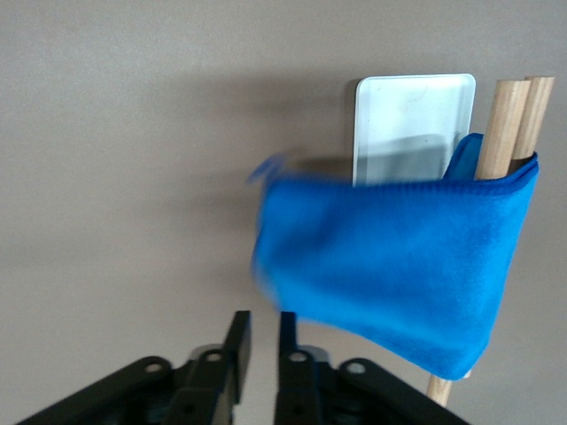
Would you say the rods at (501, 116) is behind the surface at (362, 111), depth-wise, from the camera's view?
No

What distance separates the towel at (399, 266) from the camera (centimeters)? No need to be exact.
22

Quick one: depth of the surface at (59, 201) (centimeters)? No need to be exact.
29

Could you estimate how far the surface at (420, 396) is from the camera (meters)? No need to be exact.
0.10

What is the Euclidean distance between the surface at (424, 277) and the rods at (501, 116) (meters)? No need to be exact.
0.10

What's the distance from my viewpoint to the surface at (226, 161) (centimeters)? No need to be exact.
30

